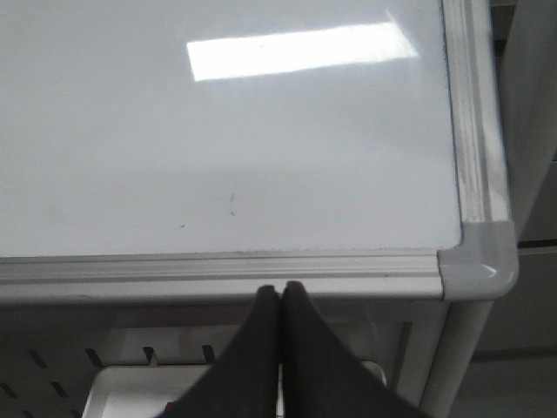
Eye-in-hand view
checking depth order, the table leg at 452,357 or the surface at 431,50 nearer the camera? surface at 431,50
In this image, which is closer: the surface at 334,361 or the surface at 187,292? surface at 334,361
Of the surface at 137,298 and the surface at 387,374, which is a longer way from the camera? surface at 387,374
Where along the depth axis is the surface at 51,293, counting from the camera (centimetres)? 18.0
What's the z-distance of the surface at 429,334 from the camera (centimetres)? 25.7
